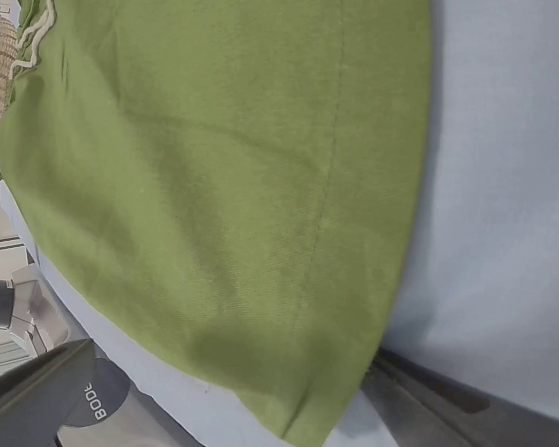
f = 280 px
Depth of point [17, 352] minus depth of point [76, 161] (mm)?

1984

Is distance camera to point [300, 149] smaller than 45 mm?

Nope.

Say the depth of point [69, 268]. In mm, please.

155

Say whether point [131, 268] is located less than 70 mm from the camera that shot this.

Nope.

does point [226, 412] sit closer to the lens than point [121, 423] does

Yep.

